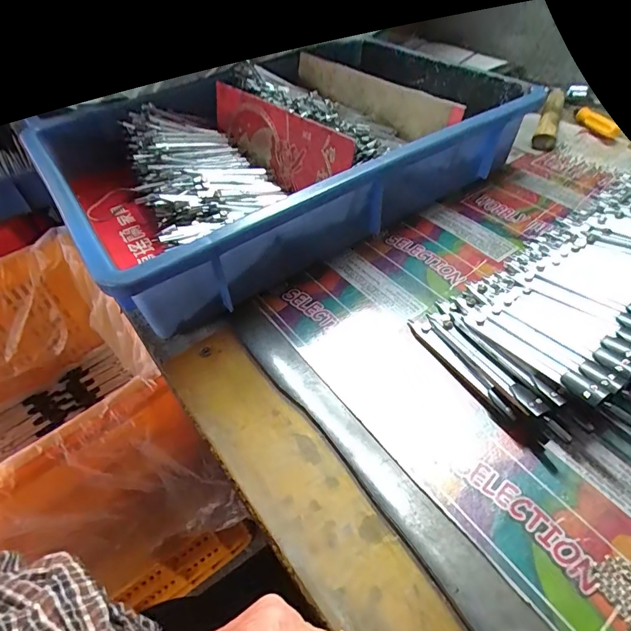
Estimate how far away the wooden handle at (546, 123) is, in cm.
49.7
